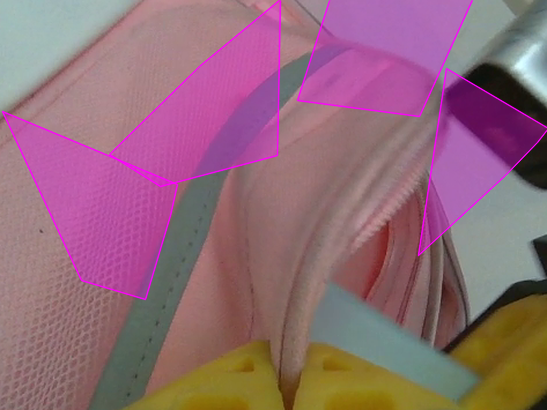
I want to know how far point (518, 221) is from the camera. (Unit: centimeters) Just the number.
36.7

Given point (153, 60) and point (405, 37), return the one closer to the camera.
point (153, 60)

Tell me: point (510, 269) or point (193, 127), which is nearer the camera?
point (193, 127)

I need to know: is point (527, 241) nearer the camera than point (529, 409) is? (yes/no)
no

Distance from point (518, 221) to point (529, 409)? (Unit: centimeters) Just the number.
31.8

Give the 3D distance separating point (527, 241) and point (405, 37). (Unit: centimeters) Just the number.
19.7

